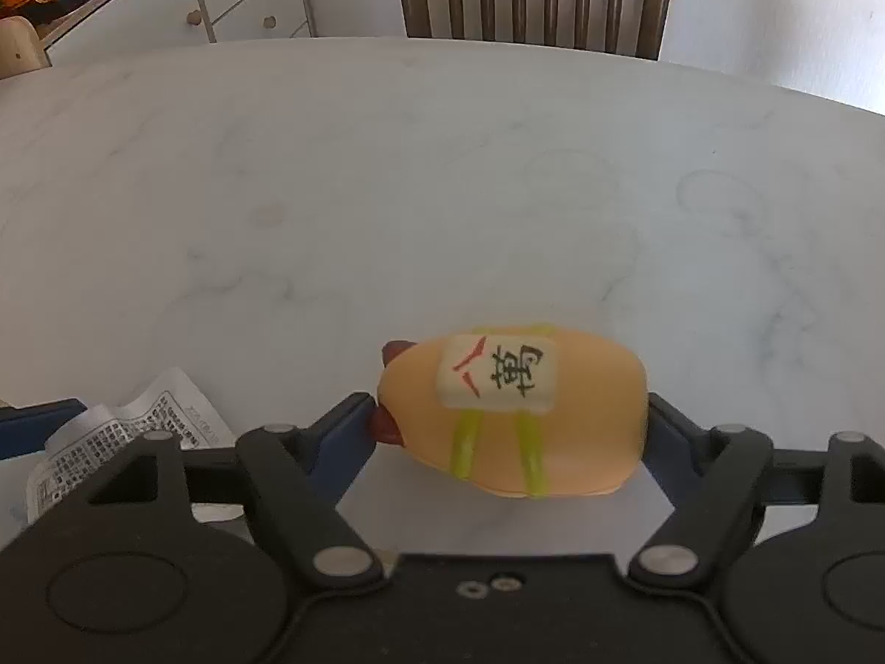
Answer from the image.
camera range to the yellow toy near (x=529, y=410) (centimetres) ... 12
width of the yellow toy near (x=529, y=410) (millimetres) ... 40
